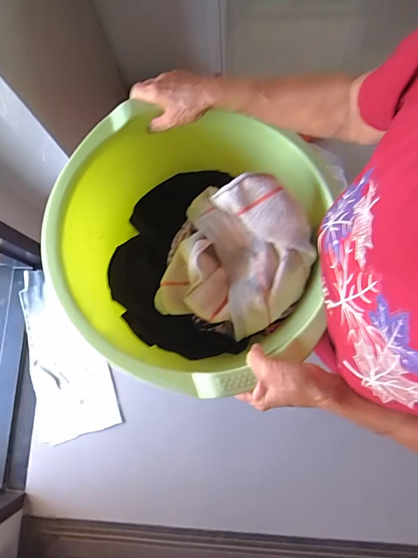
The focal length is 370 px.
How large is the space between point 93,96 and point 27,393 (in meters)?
1.159

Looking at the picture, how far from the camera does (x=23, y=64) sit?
3.907 ft

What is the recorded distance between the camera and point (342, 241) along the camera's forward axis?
34.0 centimetres

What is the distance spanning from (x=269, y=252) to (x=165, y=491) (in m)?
1.029

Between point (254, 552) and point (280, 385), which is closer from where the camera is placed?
point (280, 385)

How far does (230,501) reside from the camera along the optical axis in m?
1.201

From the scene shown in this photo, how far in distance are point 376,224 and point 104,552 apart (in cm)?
135.4

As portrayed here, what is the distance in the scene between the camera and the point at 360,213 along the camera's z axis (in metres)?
0.322

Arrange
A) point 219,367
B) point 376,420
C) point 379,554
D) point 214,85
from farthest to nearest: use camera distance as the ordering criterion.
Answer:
point 379,554 → point 219,367 → point 214,85 → point 376,420

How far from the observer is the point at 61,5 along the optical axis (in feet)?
3.526

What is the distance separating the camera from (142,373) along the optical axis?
0.439 metres

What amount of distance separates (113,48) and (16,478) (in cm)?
155.4

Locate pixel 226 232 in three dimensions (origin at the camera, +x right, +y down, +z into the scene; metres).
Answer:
(0.026, -0.070, 0.556)

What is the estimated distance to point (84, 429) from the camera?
124.4 cm

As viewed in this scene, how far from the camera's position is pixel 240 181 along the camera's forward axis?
50.1 cm

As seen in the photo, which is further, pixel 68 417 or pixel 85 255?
pixel 68 417

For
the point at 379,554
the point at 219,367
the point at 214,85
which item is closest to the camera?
the point at 214,85

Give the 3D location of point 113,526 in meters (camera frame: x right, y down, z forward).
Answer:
(-0.310, 0.801, 1.186)

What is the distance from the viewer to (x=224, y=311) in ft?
1.719

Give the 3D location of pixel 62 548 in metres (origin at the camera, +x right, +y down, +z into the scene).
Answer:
(-0.473, 0.872, 1.190)

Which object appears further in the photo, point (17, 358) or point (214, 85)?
point (17, 358)

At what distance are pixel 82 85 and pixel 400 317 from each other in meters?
1.483

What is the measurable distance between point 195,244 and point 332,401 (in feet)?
0.896
